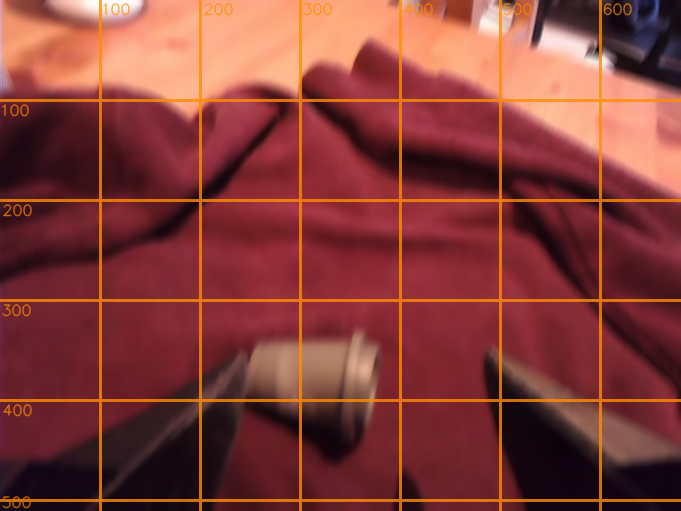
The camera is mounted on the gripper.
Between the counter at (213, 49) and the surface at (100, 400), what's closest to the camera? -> the surface at (100, 400)
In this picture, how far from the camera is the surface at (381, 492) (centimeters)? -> ~16.0 centimetres
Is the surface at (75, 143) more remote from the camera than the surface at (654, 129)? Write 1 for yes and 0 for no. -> 0
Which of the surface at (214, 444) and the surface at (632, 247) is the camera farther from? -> the surface at (632, 247)
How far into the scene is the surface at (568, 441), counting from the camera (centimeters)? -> ~8.5 centimetres
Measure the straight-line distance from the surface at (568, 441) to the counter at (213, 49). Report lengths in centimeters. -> ~35.9 centimetres
